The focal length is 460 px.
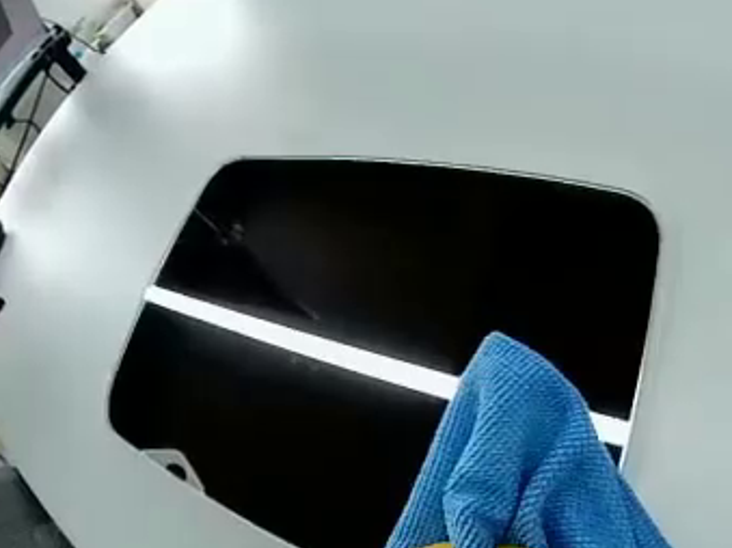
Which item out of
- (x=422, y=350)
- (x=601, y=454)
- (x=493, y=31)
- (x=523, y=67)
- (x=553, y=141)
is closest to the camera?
(x=601, y=454)

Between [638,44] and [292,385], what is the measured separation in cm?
25.5

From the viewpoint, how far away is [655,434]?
114 millimetres

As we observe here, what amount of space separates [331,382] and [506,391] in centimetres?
6.9

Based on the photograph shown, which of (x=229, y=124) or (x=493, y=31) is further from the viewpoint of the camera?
(x=229, y=124)

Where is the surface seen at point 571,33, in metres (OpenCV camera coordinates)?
(0.112, -0.149, 0.225)

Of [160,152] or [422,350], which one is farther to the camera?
[160,152]

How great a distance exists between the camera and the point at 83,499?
0.196m

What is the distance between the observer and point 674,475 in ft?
0.347

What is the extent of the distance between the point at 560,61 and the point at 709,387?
0.184 meters

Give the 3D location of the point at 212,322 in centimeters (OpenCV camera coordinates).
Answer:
(-7.1, 2.0, 20.0)

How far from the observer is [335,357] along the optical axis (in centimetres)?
16.6

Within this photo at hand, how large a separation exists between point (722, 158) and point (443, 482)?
179 millimetres

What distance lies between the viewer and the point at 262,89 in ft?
0.987

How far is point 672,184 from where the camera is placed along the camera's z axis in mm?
154

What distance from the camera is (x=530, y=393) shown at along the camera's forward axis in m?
0.113

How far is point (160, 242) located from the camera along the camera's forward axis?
0.258 meters

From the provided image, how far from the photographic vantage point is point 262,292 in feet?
0.642

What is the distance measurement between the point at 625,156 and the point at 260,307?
17.0 cm

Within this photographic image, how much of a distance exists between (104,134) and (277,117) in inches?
10.21

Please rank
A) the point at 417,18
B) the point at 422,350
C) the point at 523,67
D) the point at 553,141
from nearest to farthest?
the point at 422,350 < the point at 553,141 < the point at 523,67 < the point at 417,18

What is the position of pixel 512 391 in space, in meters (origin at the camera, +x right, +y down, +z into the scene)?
(0.039, 0.031, 0.115)

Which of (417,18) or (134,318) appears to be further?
(417,18)
